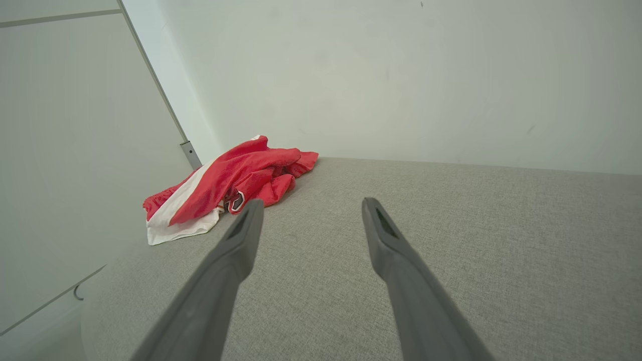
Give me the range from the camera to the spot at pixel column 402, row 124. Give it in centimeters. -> 57.0 cm
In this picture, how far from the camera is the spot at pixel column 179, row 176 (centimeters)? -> 102.2 cm
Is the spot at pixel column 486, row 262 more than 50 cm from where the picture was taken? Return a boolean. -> false
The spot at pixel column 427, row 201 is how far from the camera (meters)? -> 0.293 m
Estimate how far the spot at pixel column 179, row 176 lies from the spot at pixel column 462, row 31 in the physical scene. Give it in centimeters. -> 105.9 cm
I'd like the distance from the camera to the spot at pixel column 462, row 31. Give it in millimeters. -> 425 mm
